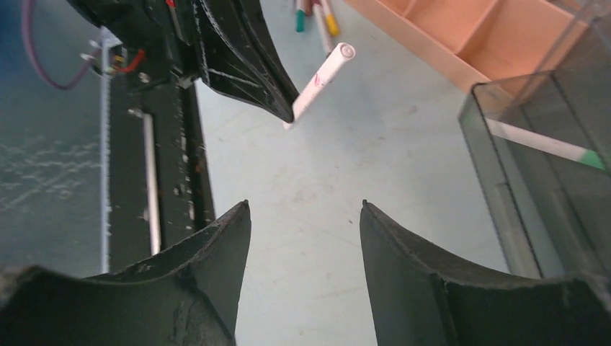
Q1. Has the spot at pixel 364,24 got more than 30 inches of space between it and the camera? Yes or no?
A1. No

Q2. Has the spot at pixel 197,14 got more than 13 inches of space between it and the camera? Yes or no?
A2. No

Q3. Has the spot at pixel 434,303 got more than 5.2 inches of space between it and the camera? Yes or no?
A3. No

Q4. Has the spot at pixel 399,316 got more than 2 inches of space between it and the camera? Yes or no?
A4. Yes

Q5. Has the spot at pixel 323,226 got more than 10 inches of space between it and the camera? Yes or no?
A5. Yes

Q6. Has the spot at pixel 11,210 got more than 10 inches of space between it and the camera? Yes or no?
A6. Yes

